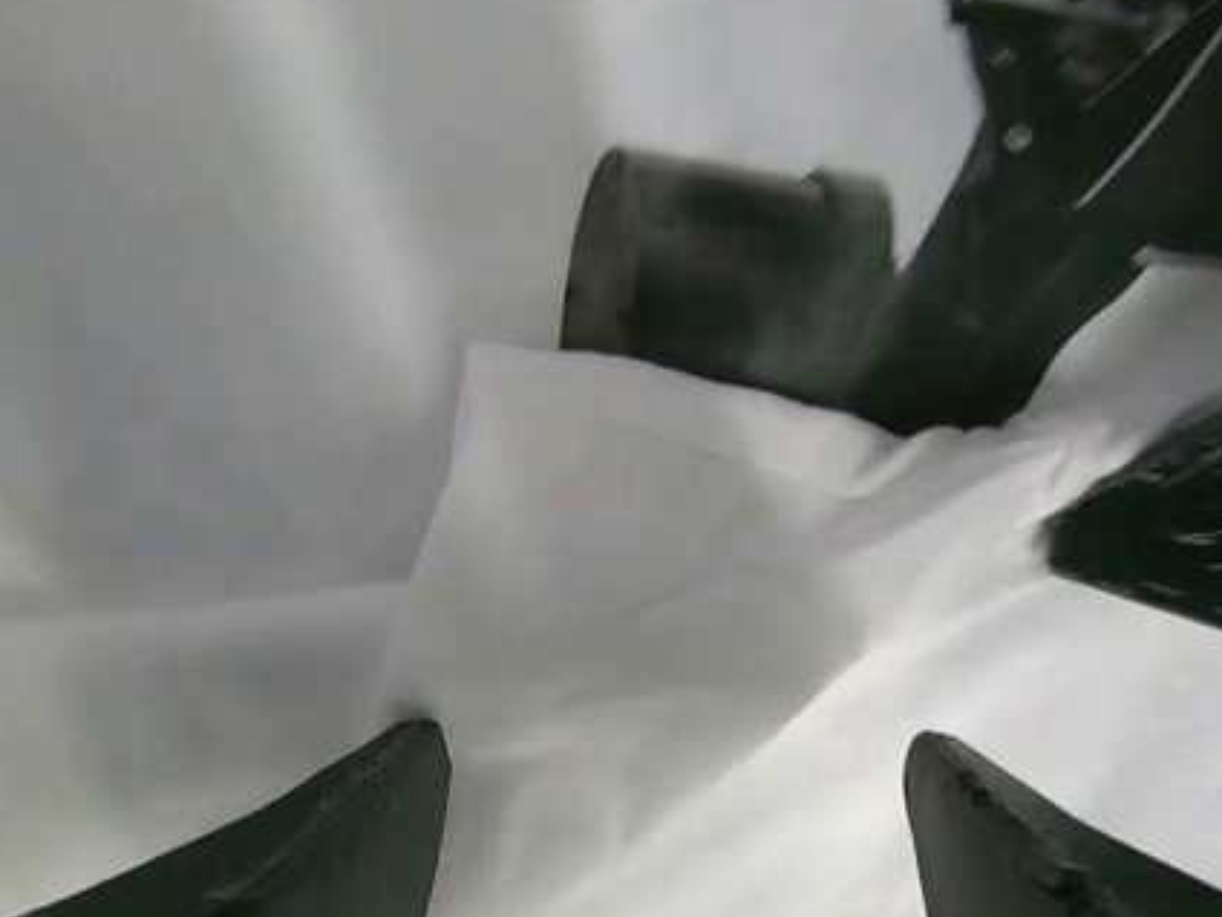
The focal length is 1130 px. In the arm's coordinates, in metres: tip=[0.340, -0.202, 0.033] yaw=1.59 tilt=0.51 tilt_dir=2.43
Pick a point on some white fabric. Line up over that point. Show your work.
White fabric: pixel (151, 200)
Going straight down, the gripper lands at: (645, 708)
Offset right in the picture ≈ -0.052 m
Offset up in the picture ≈ 0.070 m
Picture right, in the arm's axes = (cos(yaw), sin(yaw)) = (cos(1.59), sin(1.59)) = (-0.019, 1.000)
Picture up, in the arm's axes = (-sin(yaw), cos(yaw)) = (-1.000, -0.019)
Move = offset right × picture right + offset up × picture up = -0.052 × (-0.019, 1.000) + 0.070 × (-1.000, -0.019) = (-0.069, -0.053) m
Target = tip + move = (0.340, -0.202) + (-0.069, -0.053) = (0.271, -0.255) m
Distance to move = √((-0.069)² + (-0.053)²) = 0.087 m
Lined up before moving (within 0.02 m)? 0.087 ≥ 0.02, so no
